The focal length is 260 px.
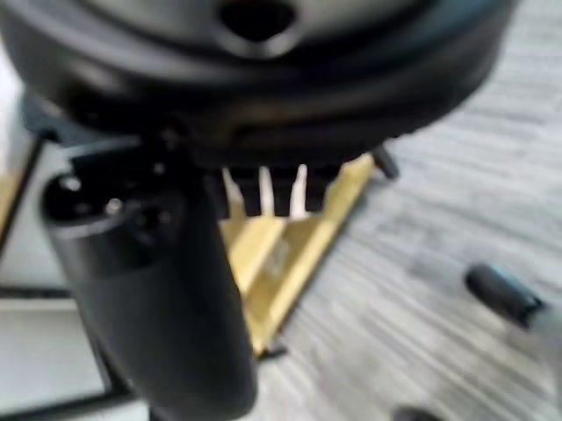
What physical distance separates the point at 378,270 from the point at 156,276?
62.3 centimetres

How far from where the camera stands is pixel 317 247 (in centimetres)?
61.5

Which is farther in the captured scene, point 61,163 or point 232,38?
point 61,163

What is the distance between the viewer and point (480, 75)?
0.05 m

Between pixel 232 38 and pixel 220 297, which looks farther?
pixel 220 297

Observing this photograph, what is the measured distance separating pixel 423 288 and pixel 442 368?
0.495 feet

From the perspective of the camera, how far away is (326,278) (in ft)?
2.29

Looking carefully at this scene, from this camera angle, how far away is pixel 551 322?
40.0cm

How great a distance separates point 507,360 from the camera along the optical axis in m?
0.46

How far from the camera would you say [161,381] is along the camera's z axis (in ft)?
0.27

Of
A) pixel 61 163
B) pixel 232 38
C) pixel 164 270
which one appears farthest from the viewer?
pixel 61 163

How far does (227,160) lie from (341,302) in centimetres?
65.2

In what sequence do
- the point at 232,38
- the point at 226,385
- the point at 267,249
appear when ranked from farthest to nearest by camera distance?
the point at 267,249, the point at 226,385, the point at 232,38

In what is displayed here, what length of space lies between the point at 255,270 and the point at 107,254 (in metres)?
0.43

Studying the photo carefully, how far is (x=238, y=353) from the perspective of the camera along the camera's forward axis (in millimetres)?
94

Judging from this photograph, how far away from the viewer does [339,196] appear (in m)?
0.61

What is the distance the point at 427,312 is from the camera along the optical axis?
1.785 ft

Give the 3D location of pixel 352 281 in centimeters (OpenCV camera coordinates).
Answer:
(17.8, 15.5, 65.1)

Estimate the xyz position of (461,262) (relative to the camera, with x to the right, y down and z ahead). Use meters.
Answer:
(0.362, 0.087, 0.528)

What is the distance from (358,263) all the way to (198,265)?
62.6cm

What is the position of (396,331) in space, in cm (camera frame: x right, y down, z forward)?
(25.0, 24.3, 56.9)

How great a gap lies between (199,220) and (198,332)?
3.4 cm
